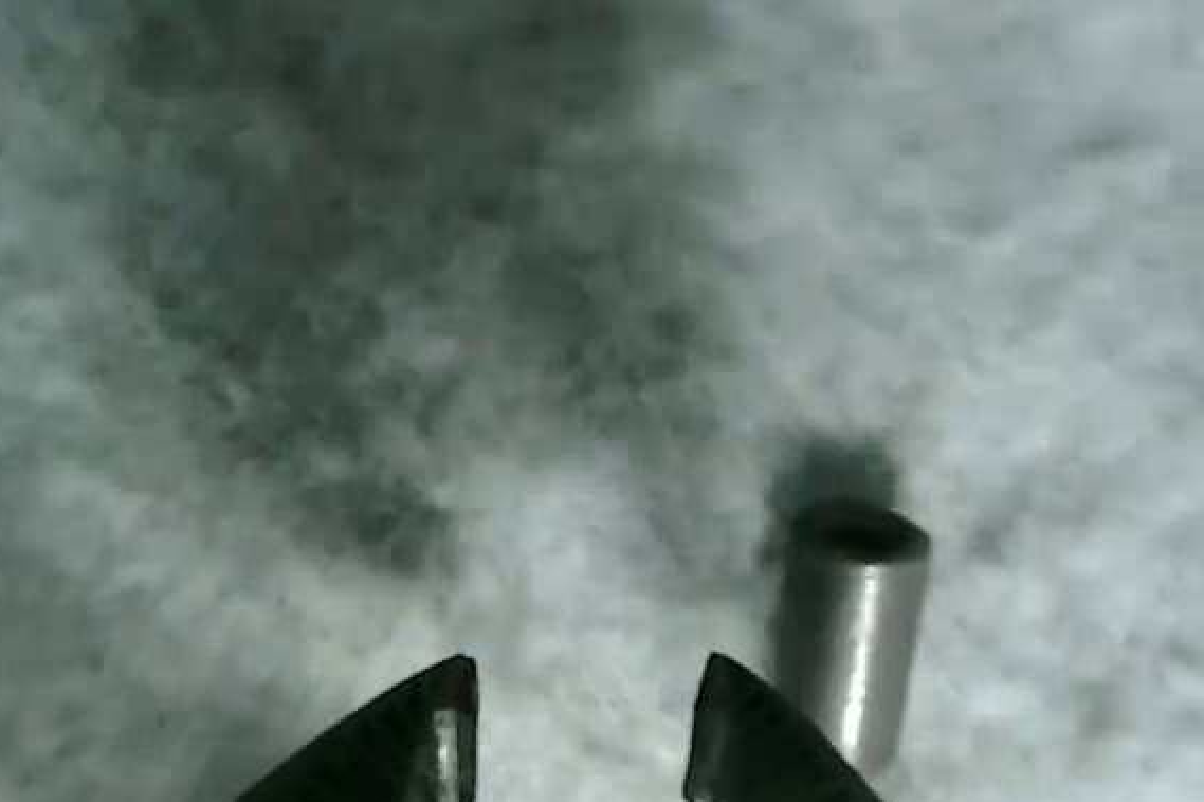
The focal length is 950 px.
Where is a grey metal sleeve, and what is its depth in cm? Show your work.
Position in the image: (853, 587)
Edge pixels: (774, 624), (914, 646)
Span in the image = sqrt((914 - 774)^2 + (646 - 624)^2) = 142 px
Actual span ≈ 1.9 cm
Depth = focal length * actual span / span in the image = 950 * 1.9 / 142 = 12.7 cm
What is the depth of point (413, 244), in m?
0.116
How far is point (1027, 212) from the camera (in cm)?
11.5
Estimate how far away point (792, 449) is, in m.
0.128
